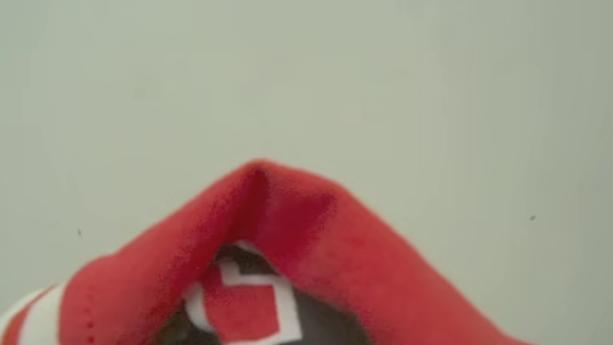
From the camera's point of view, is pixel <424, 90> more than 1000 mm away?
No.

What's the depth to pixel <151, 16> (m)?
About 0.668 m.

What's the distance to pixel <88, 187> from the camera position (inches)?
About 25.9 in.

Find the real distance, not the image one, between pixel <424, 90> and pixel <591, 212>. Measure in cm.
About 25.0 cm.

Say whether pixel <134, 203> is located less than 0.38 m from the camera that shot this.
No.

